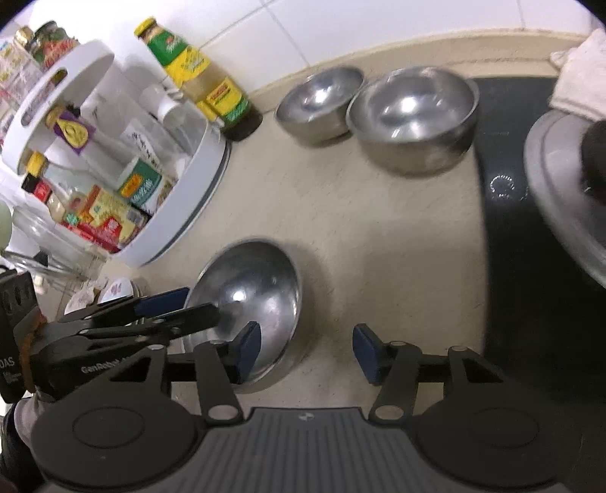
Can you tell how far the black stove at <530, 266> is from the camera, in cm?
14.1 centimeters
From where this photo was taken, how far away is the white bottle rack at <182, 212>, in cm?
36.4 centimeters
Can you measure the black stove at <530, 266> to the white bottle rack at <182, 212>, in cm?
39.5 centimeters
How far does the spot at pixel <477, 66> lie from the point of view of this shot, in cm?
24.6 centimeters
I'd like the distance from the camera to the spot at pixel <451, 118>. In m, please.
0.193 meters
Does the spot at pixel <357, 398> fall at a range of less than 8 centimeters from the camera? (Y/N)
N
